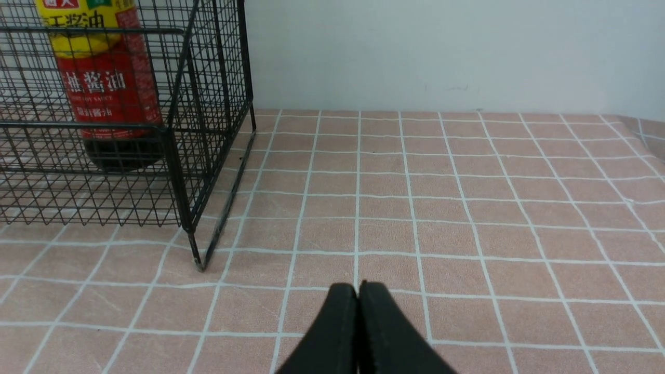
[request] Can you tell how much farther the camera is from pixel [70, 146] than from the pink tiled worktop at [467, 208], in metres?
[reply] 0.074 meters
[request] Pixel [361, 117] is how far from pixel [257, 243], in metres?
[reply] 0.272 meters
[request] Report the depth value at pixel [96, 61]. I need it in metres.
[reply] 0.375 meters
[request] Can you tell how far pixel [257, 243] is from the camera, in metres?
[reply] 0.399 meters
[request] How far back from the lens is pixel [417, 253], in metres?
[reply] 0.393 meters
